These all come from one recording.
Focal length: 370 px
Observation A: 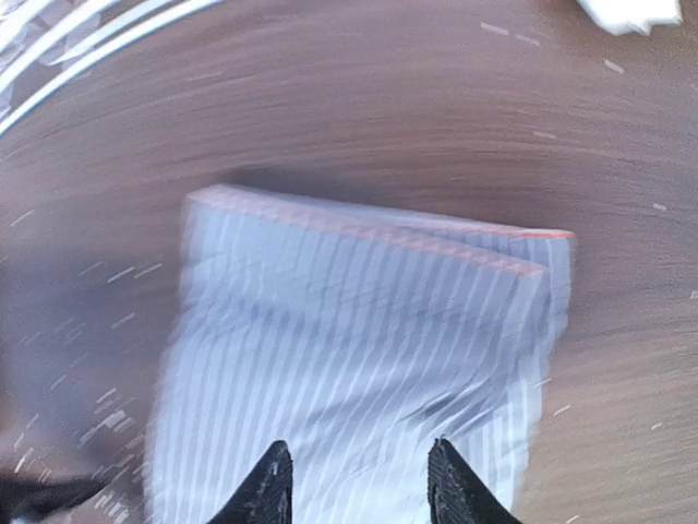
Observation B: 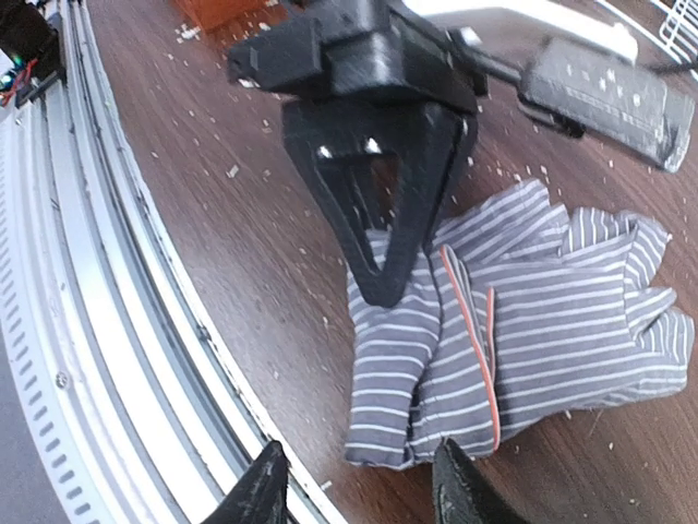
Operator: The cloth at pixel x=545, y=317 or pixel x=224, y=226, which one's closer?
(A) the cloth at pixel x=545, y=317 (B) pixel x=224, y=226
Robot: A
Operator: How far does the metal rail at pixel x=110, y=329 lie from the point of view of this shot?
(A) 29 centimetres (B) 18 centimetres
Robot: B
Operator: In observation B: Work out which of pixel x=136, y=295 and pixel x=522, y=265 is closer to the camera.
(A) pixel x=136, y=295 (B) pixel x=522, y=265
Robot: B
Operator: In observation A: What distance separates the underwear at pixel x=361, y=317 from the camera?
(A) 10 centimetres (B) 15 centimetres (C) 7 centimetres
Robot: B
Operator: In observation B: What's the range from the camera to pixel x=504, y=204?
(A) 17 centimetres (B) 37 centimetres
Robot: A
